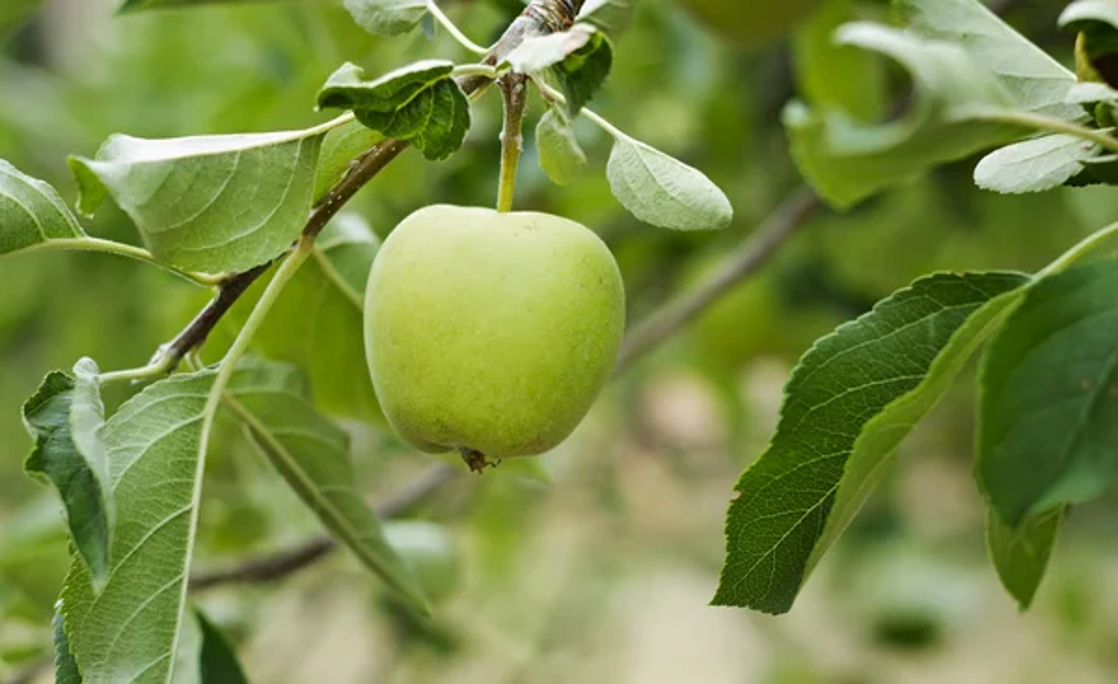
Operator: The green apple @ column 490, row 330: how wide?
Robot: 7cm
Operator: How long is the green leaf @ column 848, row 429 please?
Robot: Approximately 10cm.
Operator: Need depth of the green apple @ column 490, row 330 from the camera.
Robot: The green apple @ column 490, row 330 sits about 46cm away.
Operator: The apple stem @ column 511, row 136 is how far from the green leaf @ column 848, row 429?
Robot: 12cm or so.
